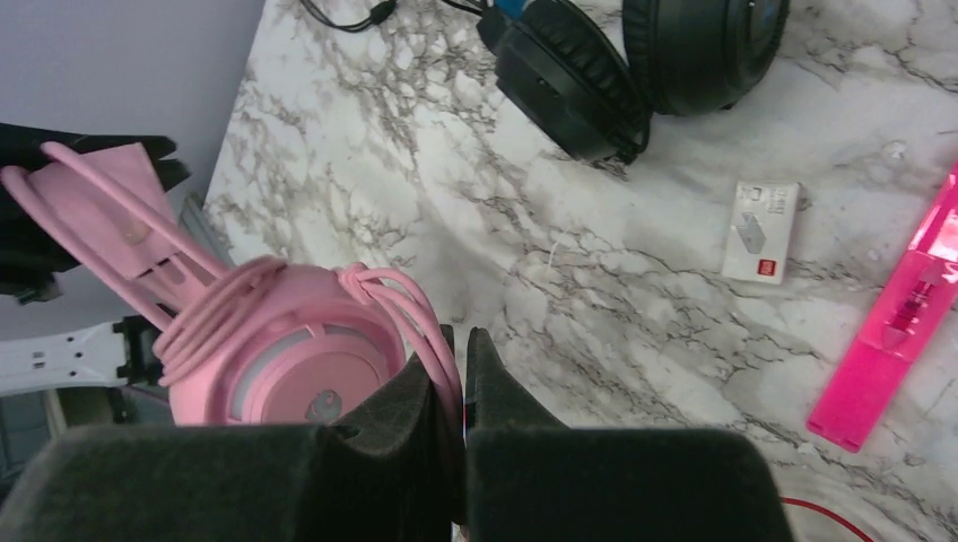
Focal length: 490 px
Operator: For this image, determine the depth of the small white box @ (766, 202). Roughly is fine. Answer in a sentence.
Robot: From the viewpoint of this photo, the small white box @ (766, 202) is 264 millimeters away.
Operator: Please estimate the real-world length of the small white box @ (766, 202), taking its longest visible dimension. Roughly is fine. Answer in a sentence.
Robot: From one end to the other, the small white box @ (766, 202) is roughly 53 millimeters.
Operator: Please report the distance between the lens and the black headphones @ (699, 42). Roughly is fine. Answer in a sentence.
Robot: The distance between the lens and the black headphones @ (699, 42) is 219 millimeters.
